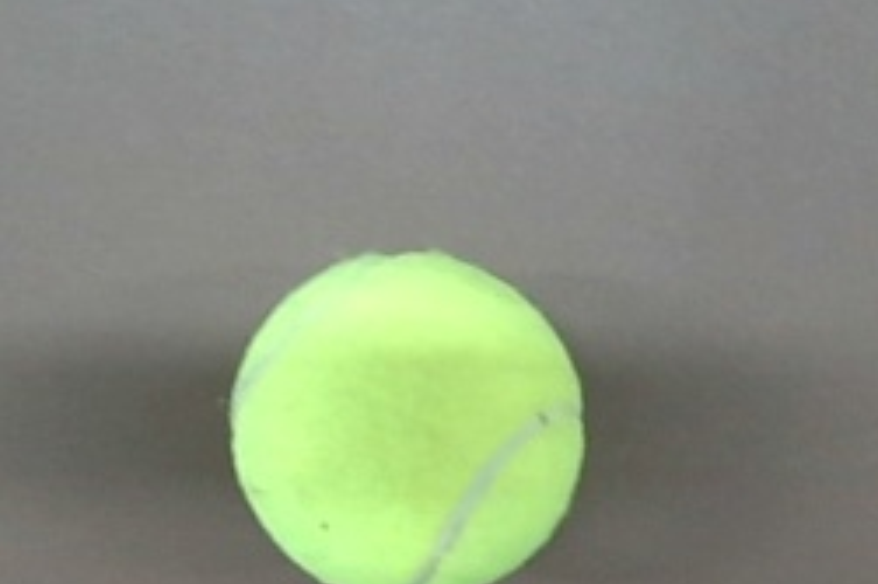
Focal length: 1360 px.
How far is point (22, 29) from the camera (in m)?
0.27
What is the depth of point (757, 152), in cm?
27.2
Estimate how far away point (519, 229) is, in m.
0.28
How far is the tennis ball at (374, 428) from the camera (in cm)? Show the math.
True size ≈ 6.3 cm
Endpoints: (232, 428), (582, 428)
Size in the image = 582 - 232 = 350 px
Depth = focal length * true size / size in the image = 1360 * 6.3 / 350 = 24.5 cm
